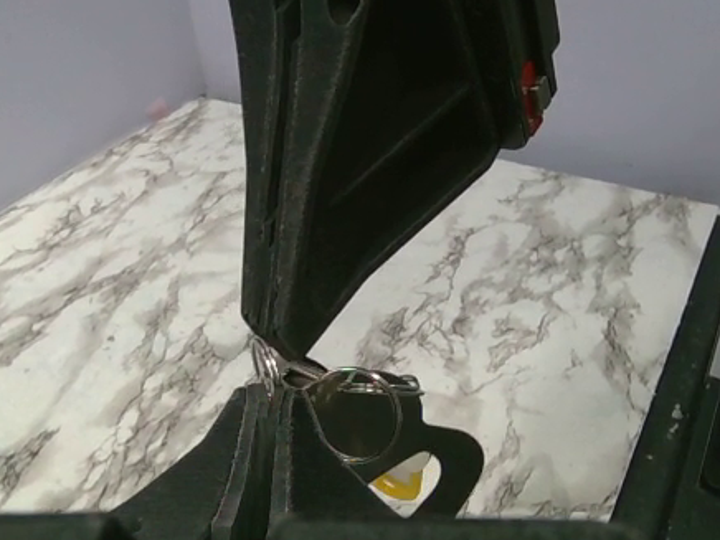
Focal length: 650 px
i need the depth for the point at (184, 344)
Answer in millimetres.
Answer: 548 millimetres.
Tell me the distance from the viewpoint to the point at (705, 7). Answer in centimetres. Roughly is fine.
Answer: 65 centimetres.
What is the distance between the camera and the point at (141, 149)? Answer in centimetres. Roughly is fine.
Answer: 85 centimetres.
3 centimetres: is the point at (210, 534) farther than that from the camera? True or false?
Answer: True.
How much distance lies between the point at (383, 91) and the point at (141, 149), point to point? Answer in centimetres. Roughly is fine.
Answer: 76 centimetres.
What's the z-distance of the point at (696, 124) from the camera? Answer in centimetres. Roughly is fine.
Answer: 70 centimetres.
